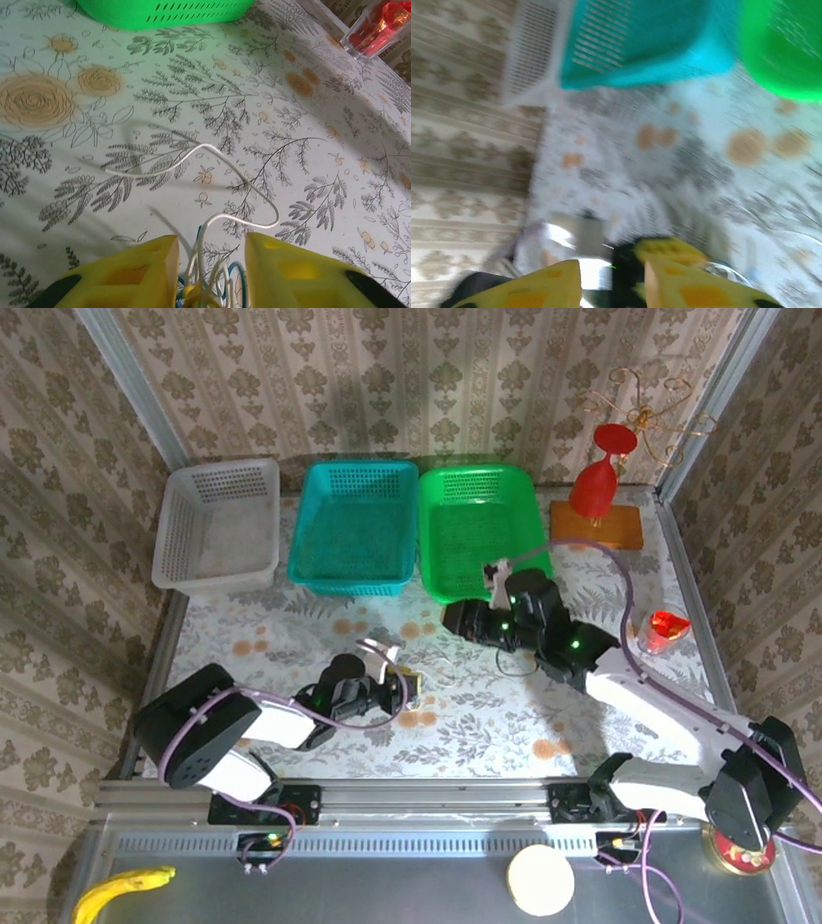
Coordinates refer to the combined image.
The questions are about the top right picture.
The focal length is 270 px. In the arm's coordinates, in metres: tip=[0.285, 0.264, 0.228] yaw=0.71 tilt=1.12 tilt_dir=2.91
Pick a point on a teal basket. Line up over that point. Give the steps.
Teal basket: pixel (643, 42)
Going straight down, the gripper lands at: (814, 270)
Error right in the image ≈ -0.142 m
Error up in the image ≈ 0.342 m
Image right, in the arm's axes = (cos(yaw), sin(yaw)) = (cos(0.71), sin(0.71)) = (0.758, 0.652)
Image up, in the arm's axes = (-sin(yaw), cos(yaw)) = (-0.652, 0.758)
Move = error right * image right + error up * image up = -0.142 * (0.758, 0.652) + 0.342 * (-0.652, 0.758) = (-0.331, 0.167) m
Target = tip + move = (0.285, 0.264) + (-0.331, 0.167) = (-0.046, 0.431) m
Length of the move = sqrt((-0.331)^2 + 0.167^2) = 0.371 m
Lined up before moving (within 0.02 m)? 0.371 >= 0.02, so no
